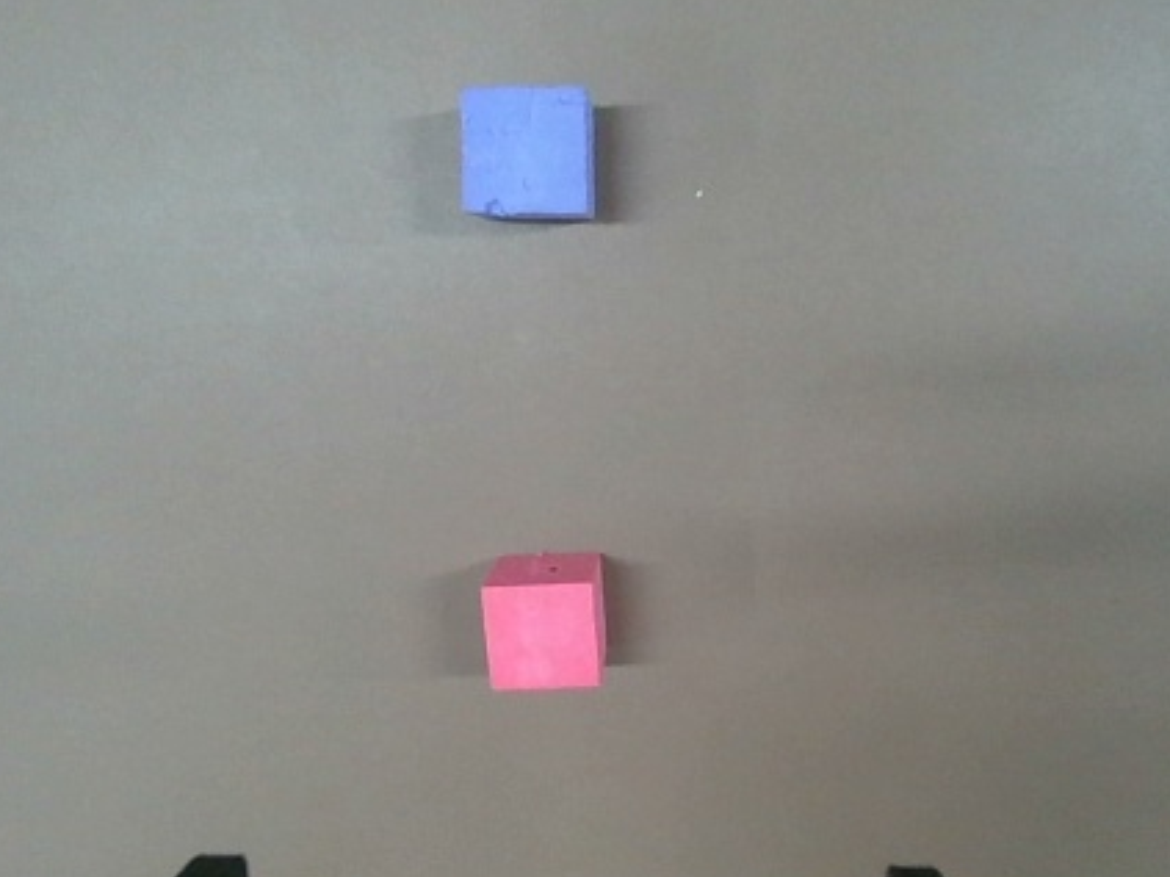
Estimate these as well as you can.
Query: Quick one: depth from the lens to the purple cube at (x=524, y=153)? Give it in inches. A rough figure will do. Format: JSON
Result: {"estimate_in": 20}
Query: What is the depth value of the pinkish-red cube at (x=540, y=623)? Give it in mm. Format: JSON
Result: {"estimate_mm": 573}
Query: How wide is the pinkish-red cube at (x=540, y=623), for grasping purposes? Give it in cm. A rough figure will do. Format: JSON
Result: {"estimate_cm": 7}
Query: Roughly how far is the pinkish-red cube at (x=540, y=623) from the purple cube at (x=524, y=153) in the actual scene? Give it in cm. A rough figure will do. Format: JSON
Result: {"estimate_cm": 24}
